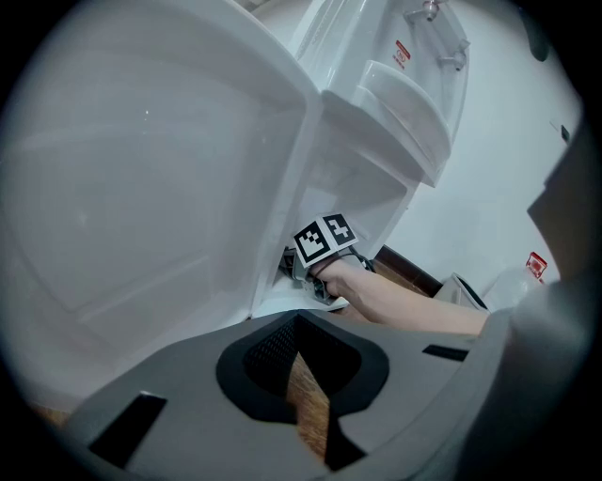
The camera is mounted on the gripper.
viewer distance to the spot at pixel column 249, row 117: 8.8 centimetres.
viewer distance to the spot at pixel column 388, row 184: 28.1 centimetres.
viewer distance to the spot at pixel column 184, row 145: 6.8 centimetres.
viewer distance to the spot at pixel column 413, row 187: 24.7 centimetres.
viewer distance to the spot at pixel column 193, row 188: 9.0 centimetres.
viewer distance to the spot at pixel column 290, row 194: 14.9 centimetres.
